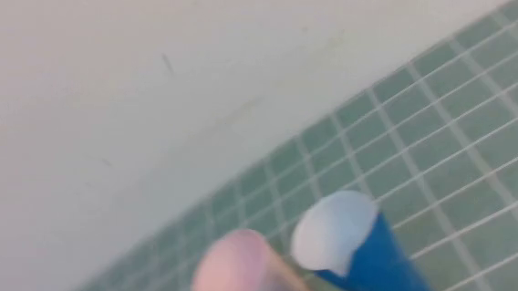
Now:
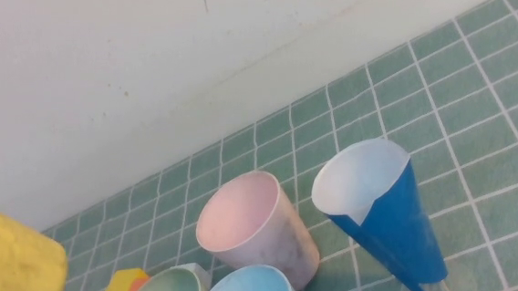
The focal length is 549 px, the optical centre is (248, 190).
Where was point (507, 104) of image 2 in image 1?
[469, 139]
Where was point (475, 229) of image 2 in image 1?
[458, 263]
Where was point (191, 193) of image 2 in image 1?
[181, 256]
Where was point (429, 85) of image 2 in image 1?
[394, 127]
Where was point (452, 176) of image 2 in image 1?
[429, 213]
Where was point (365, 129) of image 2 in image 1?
[341, 176]
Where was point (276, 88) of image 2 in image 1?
[251, 143]
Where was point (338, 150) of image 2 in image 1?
[317, 198]
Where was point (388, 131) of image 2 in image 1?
[363, 175]
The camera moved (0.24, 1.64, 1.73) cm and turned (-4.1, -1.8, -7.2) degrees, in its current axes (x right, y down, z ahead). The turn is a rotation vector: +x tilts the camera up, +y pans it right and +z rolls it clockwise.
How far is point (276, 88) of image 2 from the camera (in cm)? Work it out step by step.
Match in image 1: (251, 143)
Lens distortion: small
With the camera's turn undone = (251, 143) rotated by (4.1, 1.8, 7.2) degrees = (277, 105)
Parallax in y = 105 − 88 = 17 px
Pixels from centre = 105 − 190 = -85 px
Depth = (focal length × move down − pixels from centre × move ahead) / parallax = (549 × 1.64 − (-85) × 1.73) / 17 = (900.36 − (-147.05)) / 17 = 1047.41 / 17 = 61.6 cm
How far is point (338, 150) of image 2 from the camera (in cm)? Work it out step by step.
Match in image 1: (317, 198)
Lens distortion: small
With the camera's turn undone = (317, 198) rotated by (4.1, 1.8, 7.2) degrees = (336, 168)
Parallax in y = 168 − 150 = 18 px
Pixels from centre = 168 − 190 = -22 px
Depth = (focal length × move down − pixels from centre × move ahead) / parallax = (549 × 1.64 − (-22) × 1.73) / 18 = (900.36 − (-38.06)) / 18 = 938.42 / 18 = 52.1 cm
